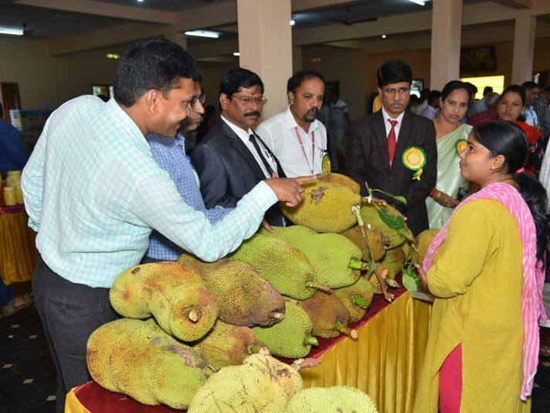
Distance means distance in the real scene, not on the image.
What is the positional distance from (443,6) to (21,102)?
39.2 feet

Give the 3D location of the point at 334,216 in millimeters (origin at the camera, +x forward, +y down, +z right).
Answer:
(1806, 38, 230)

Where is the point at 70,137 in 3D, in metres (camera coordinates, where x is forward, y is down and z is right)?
(1.41, -0.21, -0.62)

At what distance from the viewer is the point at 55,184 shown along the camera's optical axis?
1482 millimetres

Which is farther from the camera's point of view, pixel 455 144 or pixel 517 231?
pixel 455 144

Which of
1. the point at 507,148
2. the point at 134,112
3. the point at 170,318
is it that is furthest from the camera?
the point at 507,148

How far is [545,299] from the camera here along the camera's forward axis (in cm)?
227

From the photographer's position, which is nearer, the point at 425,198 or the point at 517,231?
the point at 517,231

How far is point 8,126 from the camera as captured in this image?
17.3 ft

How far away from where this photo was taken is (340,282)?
1626 mm

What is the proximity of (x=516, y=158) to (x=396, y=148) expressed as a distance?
1.34 meters

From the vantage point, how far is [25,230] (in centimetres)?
500

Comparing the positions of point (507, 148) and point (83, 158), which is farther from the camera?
point (507, 148)

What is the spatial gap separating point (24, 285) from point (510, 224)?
5047 millimetres

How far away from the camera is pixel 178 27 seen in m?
10.2

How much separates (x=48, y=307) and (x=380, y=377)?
1362 mm

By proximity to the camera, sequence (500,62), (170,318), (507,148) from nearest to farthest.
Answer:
(170,318) < (507,148) < (500,62)

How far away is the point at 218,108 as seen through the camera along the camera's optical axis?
842 inches

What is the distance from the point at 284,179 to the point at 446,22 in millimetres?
6859

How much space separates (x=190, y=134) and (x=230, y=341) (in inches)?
105

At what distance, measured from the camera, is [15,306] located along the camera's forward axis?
168 inches

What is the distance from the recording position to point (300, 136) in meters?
3.26

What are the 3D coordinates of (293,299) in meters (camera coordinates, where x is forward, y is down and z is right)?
(1.55, 0.31, 0.06)
